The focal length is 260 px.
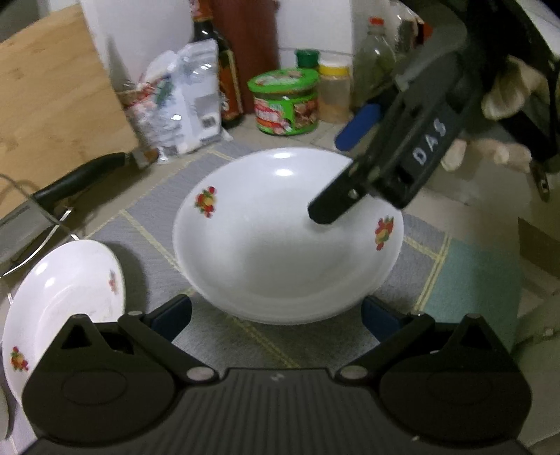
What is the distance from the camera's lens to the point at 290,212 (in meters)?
0.245

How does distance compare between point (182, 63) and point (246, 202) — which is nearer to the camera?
point (246, 202)

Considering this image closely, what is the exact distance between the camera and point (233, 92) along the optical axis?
14.30 inches

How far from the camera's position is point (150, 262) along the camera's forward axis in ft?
0.760

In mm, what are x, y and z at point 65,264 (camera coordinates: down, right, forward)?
(33, -229, 212)

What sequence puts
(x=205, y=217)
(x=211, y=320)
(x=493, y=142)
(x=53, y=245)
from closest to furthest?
1. (x=493, y=142)
2. (x=211, y=320)
3. (x=205, y=217)
4. (x=53, y=245)

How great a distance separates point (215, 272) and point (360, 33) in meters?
0.424

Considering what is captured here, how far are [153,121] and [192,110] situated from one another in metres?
0.058

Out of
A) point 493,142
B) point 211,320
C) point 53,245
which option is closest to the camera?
point 493,142

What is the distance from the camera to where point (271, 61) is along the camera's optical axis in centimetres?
38.8

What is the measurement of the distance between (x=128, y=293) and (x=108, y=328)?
5.73 inches

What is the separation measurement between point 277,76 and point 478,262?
358mm

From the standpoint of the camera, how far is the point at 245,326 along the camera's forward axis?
184mm

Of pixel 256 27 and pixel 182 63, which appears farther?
pixel 256 27

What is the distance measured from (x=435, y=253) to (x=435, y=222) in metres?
0.043

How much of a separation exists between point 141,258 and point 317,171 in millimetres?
196

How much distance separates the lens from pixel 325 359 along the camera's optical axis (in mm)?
162

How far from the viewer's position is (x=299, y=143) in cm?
34.8

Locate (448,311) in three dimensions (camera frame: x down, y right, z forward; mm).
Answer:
(61, 136, 170)

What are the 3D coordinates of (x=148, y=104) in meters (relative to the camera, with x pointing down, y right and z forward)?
(-0.182, -0.181, 0.302)

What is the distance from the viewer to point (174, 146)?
341 millimetres

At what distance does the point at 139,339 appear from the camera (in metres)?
0.075

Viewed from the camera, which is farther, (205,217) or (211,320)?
(205,217)
